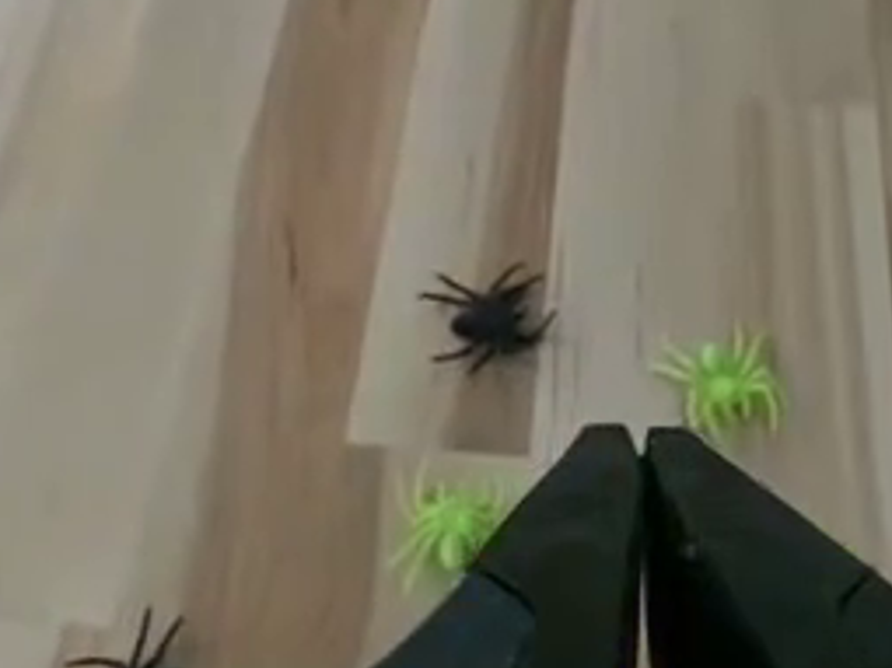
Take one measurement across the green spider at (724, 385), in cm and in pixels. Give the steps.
True size ≈ 2.3 cm
Edge pixels: (684, 396), (776, 373)
Size in the image = √((776 − 684)² + (396 − 373)²) = 95 px
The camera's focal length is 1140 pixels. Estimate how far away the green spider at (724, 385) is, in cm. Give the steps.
Depth = focal length × true size / size in the image = 1140 × 2.3 / 95 = 27.6 cm
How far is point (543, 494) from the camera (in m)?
0.087
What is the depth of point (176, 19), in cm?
34.8
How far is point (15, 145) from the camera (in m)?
0.325
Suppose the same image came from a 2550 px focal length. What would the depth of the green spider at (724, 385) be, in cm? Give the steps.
Depth = focal length × true size / size in the image = 2550 × 2.3 / 95 = 61.7 cm
